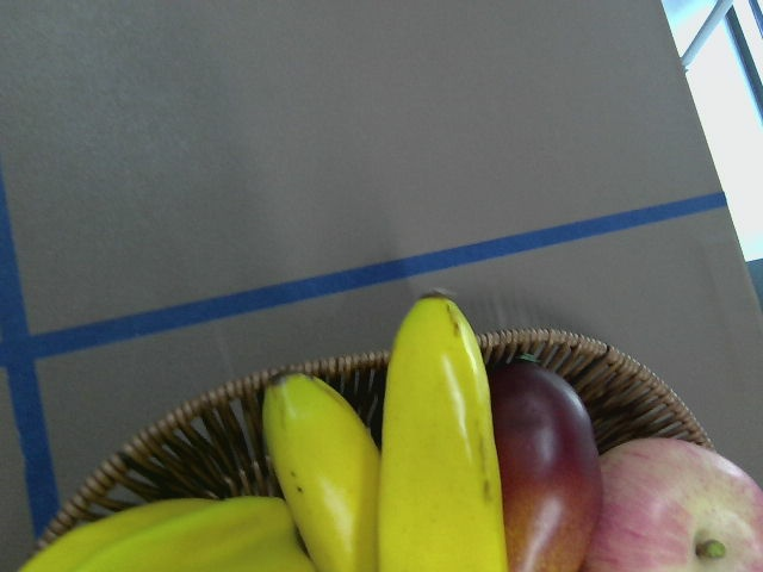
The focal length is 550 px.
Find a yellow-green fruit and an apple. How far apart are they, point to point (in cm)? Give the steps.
Yellow-green fruit: at (441, 511), depth ~ 17.0 cm
Apple: at (682, 509), depth ~ 20.9 cm
Difference in the image plane ~ 9.8 cm
Depth difference = 20.9 - 17.0 = 3.9 cm
Total distance = sqrt(difference in the image plane**2 + depth difference**2) = sqrt(9.8**2 + 3.9**2) = 10.5 cm
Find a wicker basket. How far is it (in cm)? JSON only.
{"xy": [203, 452], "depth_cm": 21.8}
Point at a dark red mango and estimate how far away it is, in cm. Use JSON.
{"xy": [541, 422], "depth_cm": 20.9}
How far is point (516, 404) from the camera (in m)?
0.215
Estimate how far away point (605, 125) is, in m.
0.337
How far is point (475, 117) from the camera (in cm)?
30.8
